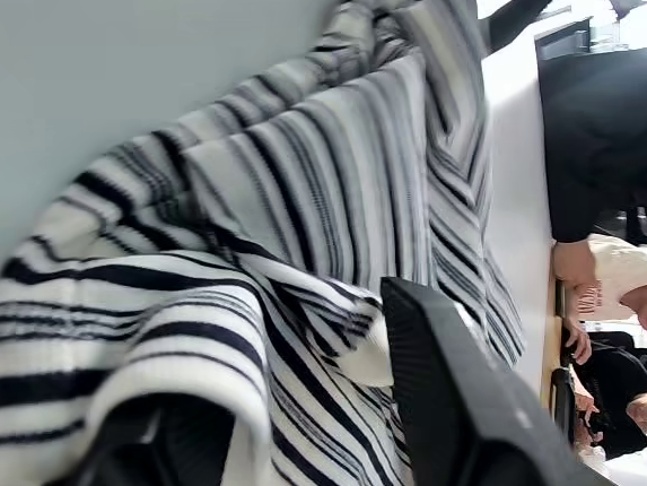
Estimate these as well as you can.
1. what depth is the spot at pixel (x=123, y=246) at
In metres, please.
Along the camera's viewing axis, the spot at pixel (x=123, y=246) is 0.084 metres out.
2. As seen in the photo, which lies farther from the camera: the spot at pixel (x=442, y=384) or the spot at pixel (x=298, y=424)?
For the spot at pixel (x=442, y=384) versus the spot at pixel (x=298, y=424), the deeper object is the spot at pixel (x=298, y=424).
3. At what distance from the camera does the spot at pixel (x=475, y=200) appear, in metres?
Looking through the camera, the spot at pixel (x=475, y=200) is about 0.177 metres away.
